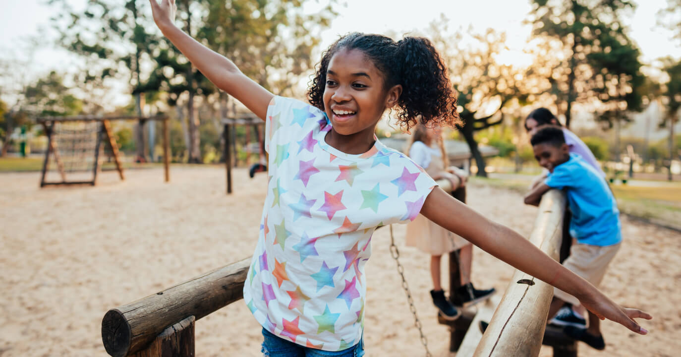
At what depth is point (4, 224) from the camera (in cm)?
700

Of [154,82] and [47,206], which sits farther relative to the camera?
[154,82]

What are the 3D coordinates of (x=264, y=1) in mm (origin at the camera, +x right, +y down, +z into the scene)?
(-3746, -8781, 21078)

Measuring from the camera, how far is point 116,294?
4293 mm

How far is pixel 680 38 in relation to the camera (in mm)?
12594

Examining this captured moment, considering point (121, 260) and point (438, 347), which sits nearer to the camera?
point (438, 347)

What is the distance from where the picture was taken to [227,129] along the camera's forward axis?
1054 cm

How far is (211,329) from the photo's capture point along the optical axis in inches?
147

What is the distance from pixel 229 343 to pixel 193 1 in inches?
861

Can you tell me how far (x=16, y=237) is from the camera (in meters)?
6.27

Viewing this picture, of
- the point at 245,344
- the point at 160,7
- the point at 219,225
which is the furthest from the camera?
the point at 219,225

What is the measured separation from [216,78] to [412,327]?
320 cm

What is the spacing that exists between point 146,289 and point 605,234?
4199mm

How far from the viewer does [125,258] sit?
17.7 ft

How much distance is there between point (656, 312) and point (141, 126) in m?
20.7

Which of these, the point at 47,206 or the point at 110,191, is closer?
the point at 47,206

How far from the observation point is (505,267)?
226 inches

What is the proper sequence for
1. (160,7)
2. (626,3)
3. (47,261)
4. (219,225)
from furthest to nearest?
(626,3)
(219,225)
(47,261)
(160,7)

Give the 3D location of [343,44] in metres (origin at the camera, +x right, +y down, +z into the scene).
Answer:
(0.01, -0.41, 1.31)

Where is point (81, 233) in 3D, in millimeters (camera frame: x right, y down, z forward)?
(-3994, 851, 6547)

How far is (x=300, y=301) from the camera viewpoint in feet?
4.11

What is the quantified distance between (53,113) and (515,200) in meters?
32.2

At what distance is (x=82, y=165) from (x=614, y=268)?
1258cm
